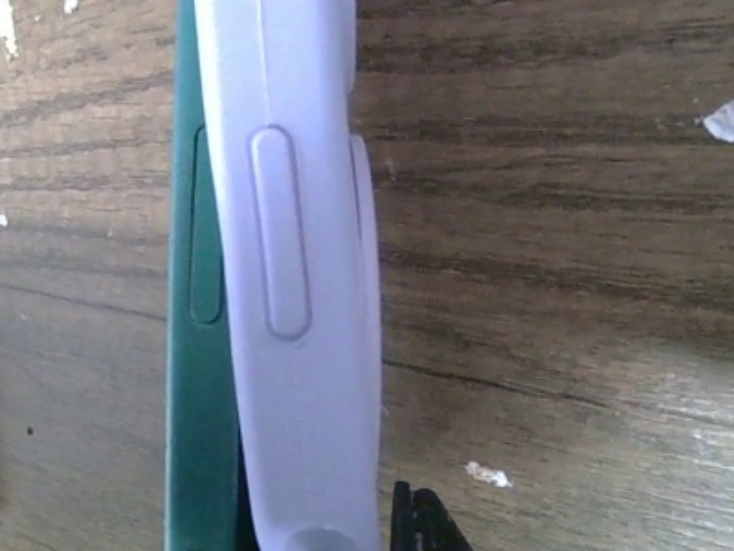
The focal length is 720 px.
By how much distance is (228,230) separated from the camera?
61 millimetres

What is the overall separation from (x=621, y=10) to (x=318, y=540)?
0.09 m

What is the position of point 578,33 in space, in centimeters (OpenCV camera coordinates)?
(3.3, -3.8, 11.2)

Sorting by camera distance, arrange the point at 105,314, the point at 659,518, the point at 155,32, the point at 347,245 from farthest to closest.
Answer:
the point at 105,314
the point at 155,32
the point at 659,518
the point at 347,245

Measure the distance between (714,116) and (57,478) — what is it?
0.22 m

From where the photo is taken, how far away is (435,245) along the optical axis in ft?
0.44

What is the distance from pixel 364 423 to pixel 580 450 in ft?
0.26

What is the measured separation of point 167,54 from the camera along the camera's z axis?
158mm

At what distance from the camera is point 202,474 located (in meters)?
0.08

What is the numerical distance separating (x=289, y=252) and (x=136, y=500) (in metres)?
0.18

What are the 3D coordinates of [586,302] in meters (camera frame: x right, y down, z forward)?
(0.037, 0.005, 0.122)

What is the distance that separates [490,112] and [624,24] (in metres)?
0.03

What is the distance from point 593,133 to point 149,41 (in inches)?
3.98

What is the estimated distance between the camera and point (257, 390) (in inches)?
2.50

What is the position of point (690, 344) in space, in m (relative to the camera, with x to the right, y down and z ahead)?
(0.052, 0.011, 0.115)

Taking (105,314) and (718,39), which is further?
(105,314)

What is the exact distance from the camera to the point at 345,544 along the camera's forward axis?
6.5 centimetres

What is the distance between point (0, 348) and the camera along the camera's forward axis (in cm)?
23.0

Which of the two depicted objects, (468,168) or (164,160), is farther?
(164,160)

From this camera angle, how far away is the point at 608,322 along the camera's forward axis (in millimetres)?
121

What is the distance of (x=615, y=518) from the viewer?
0.426 feet

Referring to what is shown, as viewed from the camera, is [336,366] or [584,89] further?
[584,89]

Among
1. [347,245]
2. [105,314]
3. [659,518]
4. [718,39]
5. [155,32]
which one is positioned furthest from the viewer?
[105,314]
